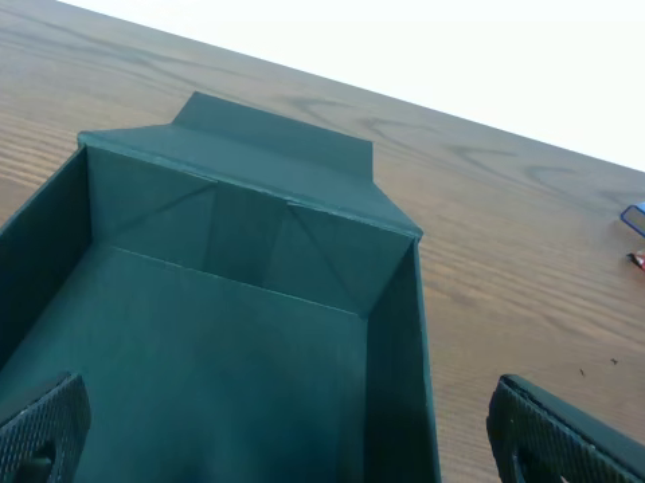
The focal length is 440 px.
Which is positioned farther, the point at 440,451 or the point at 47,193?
the point at 440,451

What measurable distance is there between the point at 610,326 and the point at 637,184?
0.33 m

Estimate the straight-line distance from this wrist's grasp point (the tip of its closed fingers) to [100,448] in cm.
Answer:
15.7

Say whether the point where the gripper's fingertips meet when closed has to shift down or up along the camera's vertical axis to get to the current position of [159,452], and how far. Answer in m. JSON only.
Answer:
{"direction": "down", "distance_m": 0.070}

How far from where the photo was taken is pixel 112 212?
0.26 metres

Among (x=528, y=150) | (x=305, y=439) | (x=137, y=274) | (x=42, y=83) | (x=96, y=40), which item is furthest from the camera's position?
(x=528, y=150)

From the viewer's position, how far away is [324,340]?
0.28 meters

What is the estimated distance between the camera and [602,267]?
437 millimetres

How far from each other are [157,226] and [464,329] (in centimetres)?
22.7

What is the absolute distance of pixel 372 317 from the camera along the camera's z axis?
0.29 meters

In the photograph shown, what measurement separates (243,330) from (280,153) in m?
0.21

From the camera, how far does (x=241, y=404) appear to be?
0.773 feet

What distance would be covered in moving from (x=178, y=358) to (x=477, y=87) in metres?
0.53

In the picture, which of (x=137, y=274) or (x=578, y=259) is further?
(x=578, y=259)

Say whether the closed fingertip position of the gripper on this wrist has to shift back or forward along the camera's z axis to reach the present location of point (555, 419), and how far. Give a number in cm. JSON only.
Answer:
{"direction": "back", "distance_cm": 1.8}

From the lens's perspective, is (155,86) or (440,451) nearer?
(440,451)

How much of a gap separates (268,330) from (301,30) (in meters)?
0.44

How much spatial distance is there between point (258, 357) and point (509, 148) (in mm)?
471

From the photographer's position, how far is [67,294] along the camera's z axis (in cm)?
24.9

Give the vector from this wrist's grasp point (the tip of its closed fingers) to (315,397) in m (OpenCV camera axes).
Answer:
(0.005, 0.057, 0.157)

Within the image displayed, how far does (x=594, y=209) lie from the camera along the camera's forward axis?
1.713 ft

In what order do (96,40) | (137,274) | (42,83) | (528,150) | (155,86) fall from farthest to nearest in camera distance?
(528,150), (96,40), (155,86), (42,83), (137,274)

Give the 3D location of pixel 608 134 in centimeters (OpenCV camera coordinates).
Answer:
(39.0, -14.7, 63.1)

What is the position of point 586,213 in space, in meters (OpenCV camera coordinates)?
(0.292, -0.030, 0.509)

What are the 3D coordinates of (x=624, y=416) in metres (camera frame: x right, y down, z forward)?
(0.202, 0.118, 0.309)

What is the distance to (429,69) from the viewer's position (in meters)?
0.59

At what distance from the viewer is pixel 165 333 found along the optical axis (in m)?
0.25
